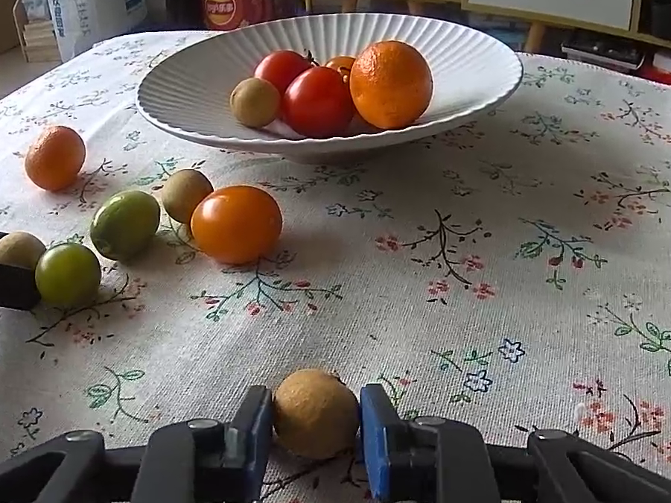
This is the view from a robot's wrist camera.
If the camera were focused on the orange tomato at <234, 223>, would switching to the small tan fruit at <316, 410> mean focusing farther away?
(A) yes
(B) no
(B) no

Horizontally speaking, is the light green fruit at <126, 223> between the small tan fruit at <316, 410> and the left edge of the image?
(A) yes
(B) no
(A) yes

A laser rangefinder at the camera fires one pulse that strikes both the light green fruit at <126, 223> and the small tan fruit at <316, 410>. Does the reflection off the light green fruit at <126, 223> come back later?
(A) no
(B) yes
(B) yes

